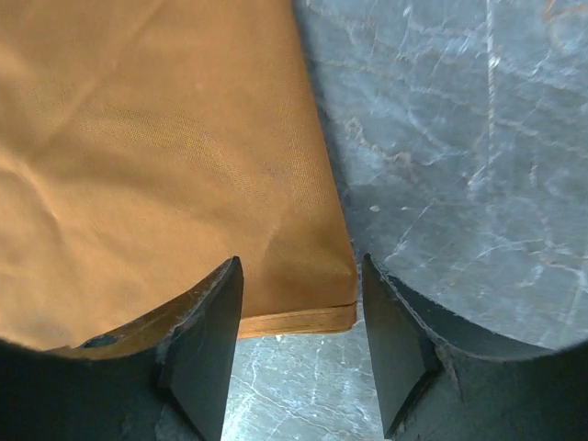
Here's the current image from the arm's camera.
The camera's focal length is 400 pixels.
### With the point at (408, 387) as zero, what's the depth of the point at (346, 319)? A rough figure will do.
87mm

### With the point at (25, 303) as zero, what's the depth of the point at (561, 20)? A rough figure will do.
-74mm

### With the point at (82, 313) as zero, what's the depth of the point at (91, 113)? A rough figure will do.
-28mm

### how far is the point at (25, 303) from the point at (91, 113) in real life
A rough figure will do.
109mm

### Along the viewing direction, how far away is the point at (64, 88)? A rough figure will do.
173mm

